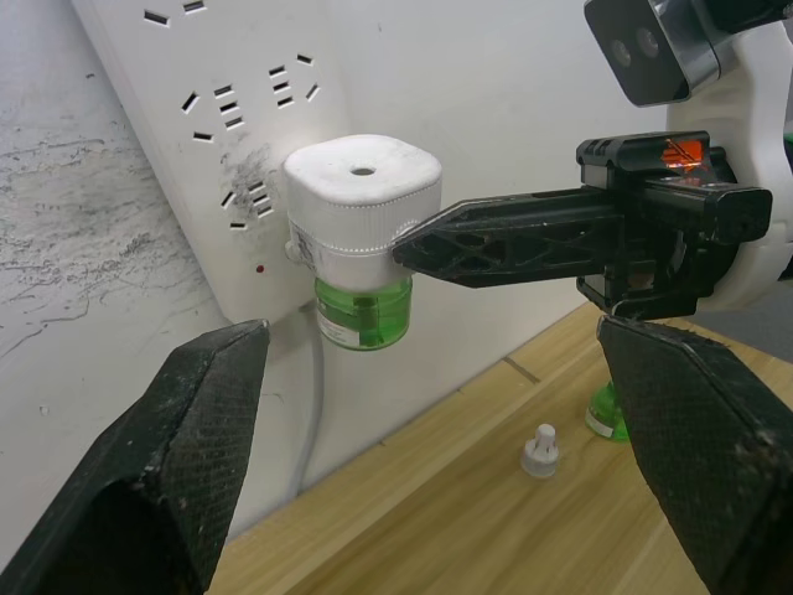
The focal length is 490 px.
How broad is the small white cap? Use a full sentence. The small white cap measures 25 millimeters across.
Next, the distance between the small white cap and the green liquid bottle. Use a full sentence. Between the small white cap and the green liquid bottle, the distance is 237 millimeters.
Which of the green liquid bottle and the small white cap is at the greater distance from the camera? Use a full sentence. Comparing the small white cap and the green liquid bottle, the more distant object is the small white cap.
